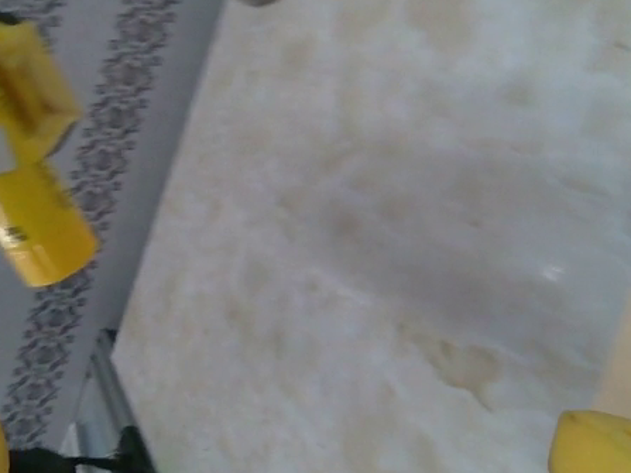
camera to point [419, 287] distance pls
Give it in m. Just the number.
0.329

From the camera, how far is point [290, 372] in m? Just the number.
0.412

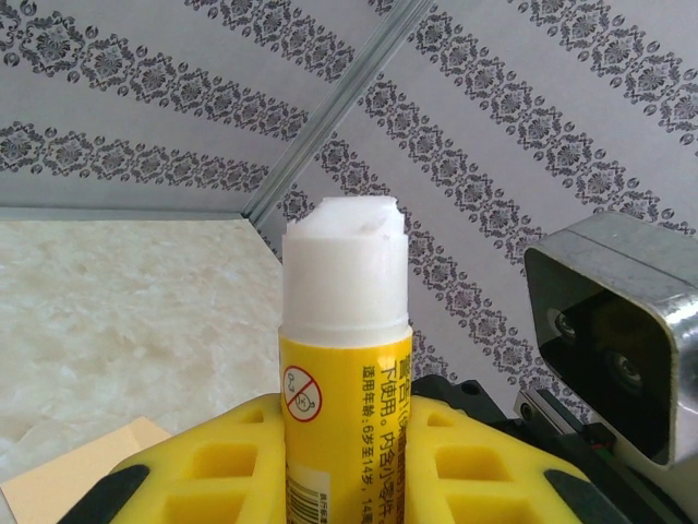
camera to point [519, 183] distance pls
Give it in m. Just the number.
0.668

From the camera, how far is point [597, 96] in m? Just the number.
0.606

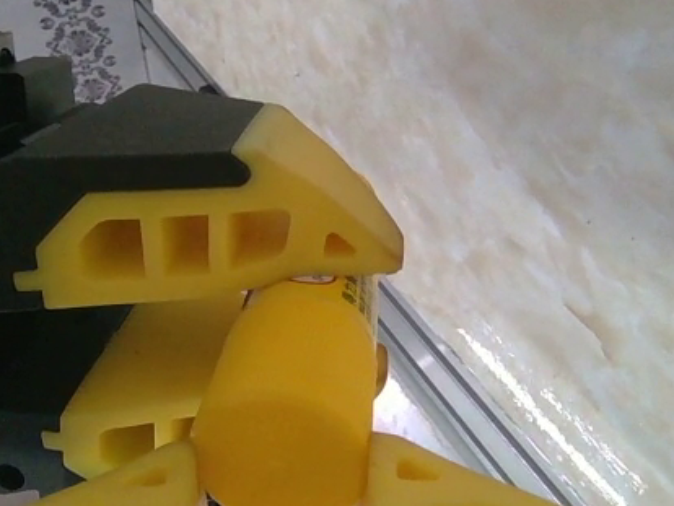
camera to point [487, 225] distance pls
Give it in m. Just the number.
0.269

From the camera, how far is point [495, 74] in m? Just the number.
0.234

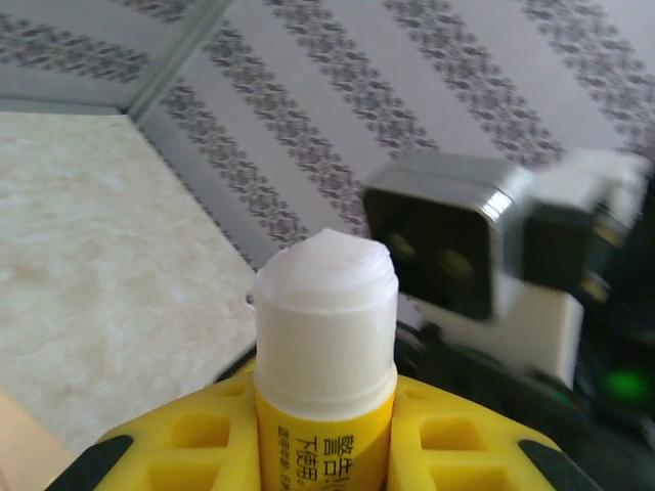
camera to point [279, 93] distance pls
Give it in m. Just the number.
0.692

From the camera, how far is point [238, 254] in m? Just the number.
0.725

